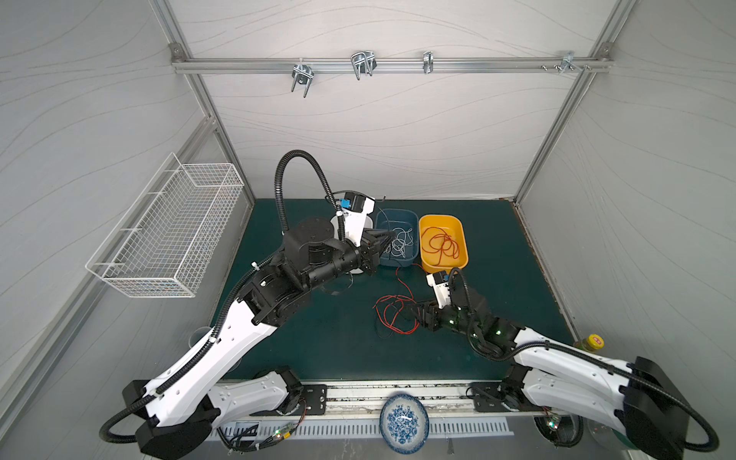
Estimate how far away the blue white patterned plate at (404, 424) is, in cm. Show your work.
Physical size ≈ 12.3 cm
Endpoints: (379, 424), (430, 424)
Size in the image = 430 - 379 = 51 px
Focal length ≈ 280 px
Distance = focal length × physical size / size in the image = 280 × 12.3 / 51 = 67.5 cm
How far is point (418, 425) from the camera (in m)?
0.699
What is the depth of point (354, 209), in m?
0.476
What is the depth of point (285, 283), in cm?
42.7
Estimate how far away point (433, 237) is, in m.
1.101
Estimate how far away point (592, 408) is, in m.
0.513
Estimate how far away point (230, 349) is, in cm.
39.3
